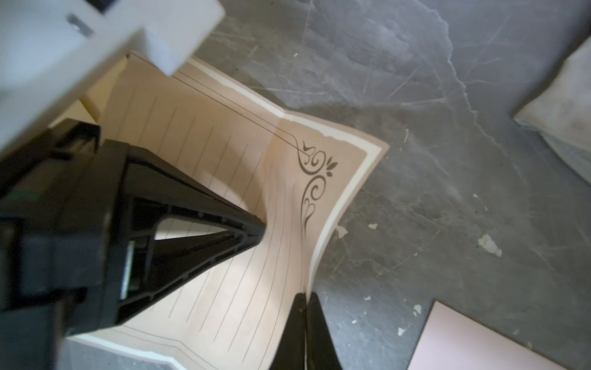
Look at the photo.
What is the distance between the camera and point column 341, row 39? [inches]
I'd say 6.0 in.

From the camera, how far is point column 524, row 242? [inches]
5.1 in or so.

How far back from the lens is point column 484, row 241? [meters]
Estimated at 0.131 m.

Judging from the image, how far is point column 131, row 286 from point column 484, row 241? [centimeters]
Roughly 19.3 cm.

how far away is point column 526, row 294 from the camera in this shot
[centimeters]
It's 12.7 cm away.

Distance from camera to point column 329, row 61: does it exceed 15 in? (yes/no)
no

